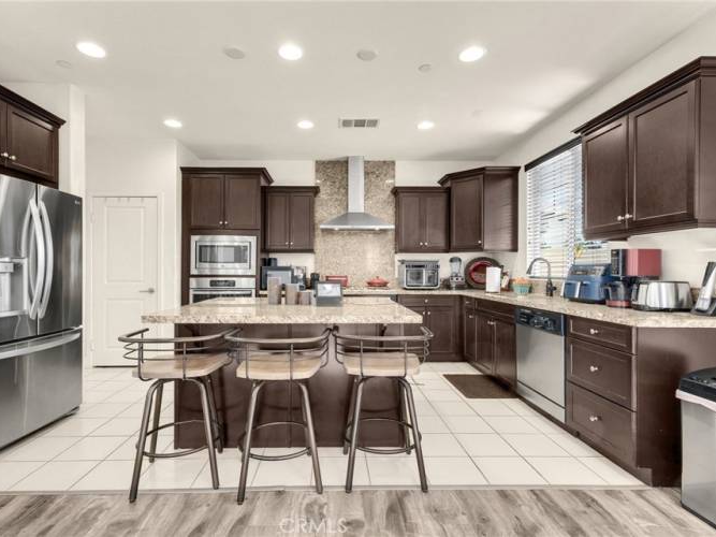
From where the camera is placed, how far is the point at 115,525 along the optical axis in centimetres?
169

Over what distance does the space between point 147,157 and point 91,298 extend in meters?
1.85

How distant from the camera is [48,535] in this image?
1620 millimetres

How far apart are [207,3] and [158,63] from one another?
882 millimetres

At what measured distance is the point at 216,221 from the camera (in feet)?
15.3

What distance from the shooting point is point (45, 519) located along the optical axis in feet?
5.65

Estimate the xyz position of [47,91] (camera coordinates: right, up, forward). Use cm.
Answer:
(-268, 153, 304)

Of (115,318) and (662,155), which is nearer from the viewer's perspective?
(662,155)

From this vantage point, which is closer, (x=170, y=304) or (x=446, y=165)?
(x=170, y=304)

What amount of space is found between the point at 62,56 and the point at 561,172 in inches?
183

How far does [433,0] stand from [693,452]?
2788 mm

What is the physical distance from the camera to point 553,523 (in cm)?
184

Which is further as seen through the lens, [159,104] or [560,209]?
[560,209]

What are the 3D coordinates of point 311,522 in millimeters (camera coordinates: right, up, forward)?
(-225, -1214, 1759)

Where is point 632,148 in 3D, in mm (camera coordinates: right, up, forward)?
(1875, 821, 2650)

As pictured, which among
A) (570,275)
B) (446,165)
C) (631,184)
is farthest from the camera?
(446,165)

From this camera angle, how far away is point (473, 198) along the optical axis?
16.5 feet

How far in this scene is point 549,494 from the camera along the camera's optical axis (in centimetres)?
207

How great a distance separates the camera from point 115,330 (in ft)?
14.3

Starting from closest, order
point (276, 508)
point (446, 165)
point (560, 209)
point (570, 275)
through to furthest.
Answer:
point (276, 508), point (570, 275), point (560, 209), point (446, 165)

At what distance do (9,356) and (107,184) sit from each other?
278 centimetres

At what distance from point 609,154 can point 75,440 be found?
4.40 metres

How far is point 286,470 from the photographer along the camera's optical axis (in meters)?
2.20
